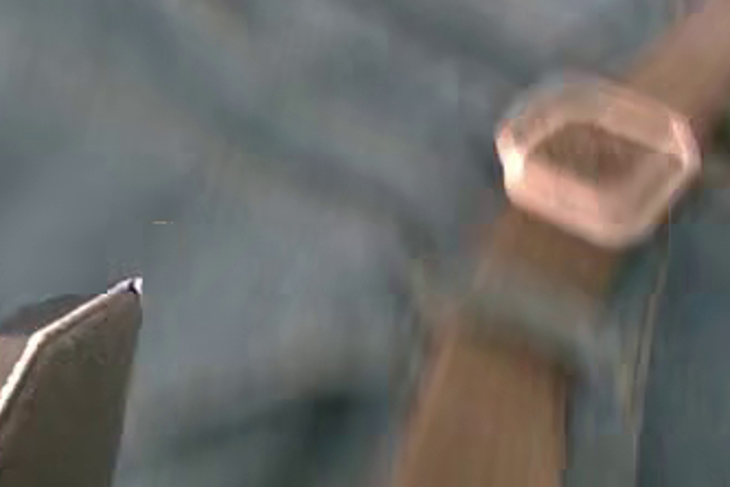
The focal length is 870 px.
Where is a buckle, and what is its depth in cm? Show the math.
Pixel: (597, 156)
Edge pixels: (506, 115), (676, 197)
Apparent size = sqrt((676 - 506)^2 + (197 - 115)^2) = 189 px
True size: about 5.1 cm
Depth = focal length * true size / apparent size = 870 * 5.1 / 189 = 23.5 cm
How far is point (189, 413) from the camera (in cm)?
16.6
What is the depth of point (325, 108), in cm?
24.0
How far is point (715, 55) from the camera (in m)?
0.279
